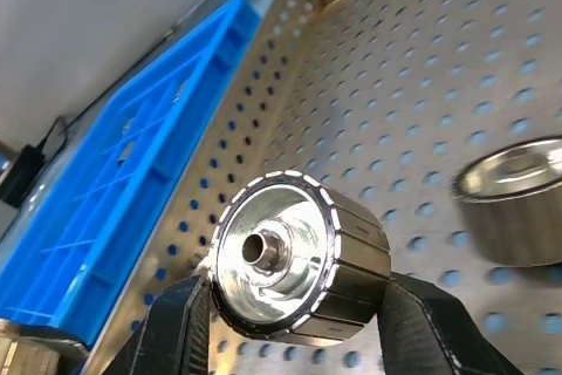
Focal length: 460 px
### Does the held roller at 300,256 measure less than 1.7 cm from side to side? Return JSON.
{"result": false}

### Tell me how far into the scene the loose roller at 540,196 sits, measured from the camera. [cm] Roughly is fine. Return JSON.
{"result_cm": 11}

